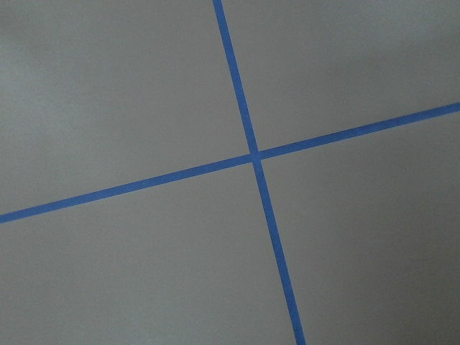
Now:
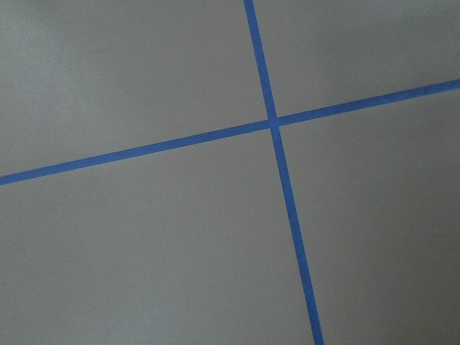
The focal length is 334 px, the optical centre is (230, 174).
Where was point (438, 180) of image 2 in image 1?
[414, 206]
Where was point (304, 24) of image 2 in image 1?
[280, 62]
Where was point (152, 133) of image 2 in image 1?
[139, 170]
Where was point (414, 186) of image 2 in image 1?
[391, 212]
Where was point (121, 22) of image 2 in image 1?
[108, 66]
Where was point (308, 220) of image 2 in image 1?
[292, 249]
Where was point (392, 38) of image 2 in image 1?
[363, 73]
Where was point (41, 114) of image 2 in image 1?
[32, 155]
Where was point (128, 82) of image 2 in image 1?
[115, 122]
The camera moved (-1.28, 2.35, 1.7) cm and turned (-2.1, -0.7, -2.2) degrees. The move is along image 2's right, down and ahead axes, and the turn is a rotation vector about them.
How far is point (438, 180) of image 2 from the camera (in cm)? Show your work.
Same point in image 1: (414, 206)
Lens distortion: small
With the camera's turn undone = (414, 206) rotated by (2.1, 0.7, 2.2) degrees = (418, 201)
Disparity in y = 201 - 180 = 21 px
Pixels from centre = 201 - 174 = 27 px
Depth = (focal length * move down - pixels from centre * move ahead) / disparity = (334 * 2.35 - 27 * 1.7) / 21 = (784.9 - 45.9) / 21 = 739 / 21 = 35.2 cm
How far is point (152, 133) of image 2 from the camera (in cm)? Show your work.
Same point in image 1: (139, 170)
Lens distortion: small
With the camera's turn undone = (139, 170) rotated by (2.1, 0.7, 2.2) degrees = (144, 154)
Disparity in y = 154 - 133 = 21 px
Pixels from centre = 154 - 174 = -20 px
Depth = (focal length * move down - pixels from centre * move ahead) / disparity = (334 * 2.35 - (-20) * 1.7) / 21 = (784.9 - (-34)) / 21 = 818.9 / 21 = 39.0 cm
